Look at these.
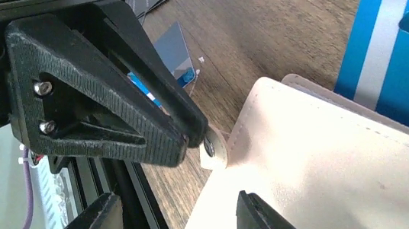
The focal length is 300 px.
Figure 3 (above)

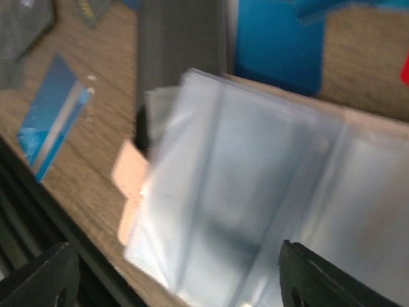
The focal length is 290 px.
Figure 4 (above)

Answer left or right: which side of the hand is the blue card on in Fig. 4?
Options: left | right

left

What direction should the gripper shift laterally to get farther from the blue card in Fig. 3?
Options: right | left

left

